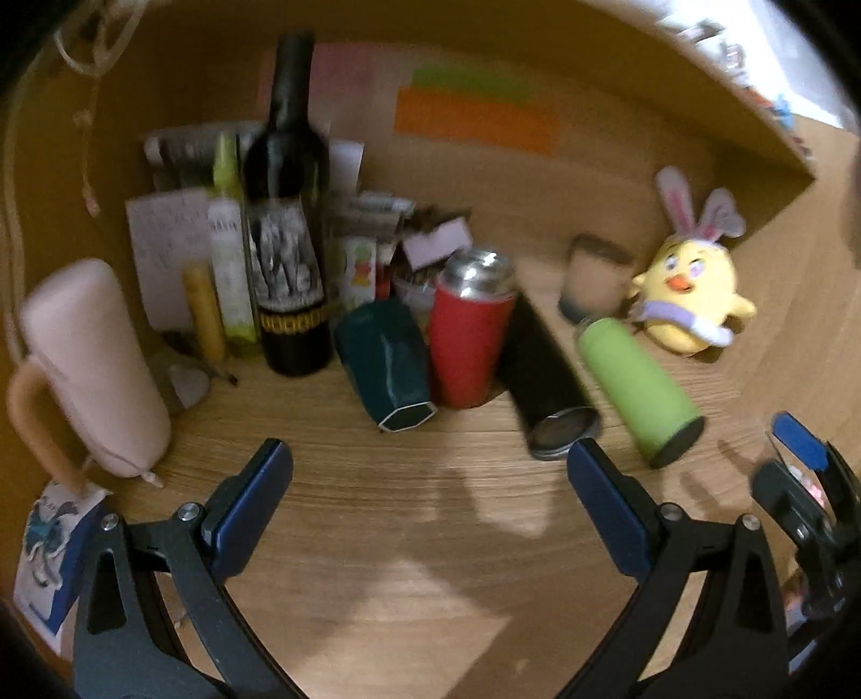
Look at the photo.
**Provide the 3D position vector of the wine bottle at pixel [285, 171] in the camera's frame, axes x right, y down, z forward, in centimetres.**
(-10.2, -12.4, 19.1)

